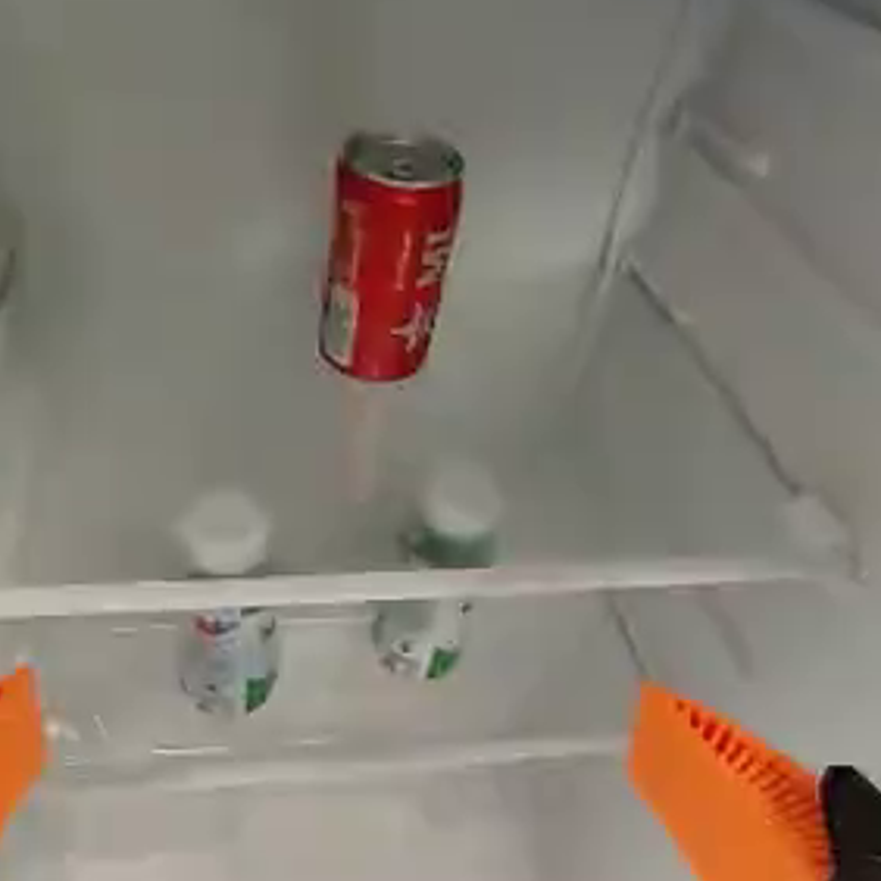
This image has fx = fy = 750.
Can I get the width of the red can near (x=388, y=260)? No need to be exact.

Somewhere near 5 cm.

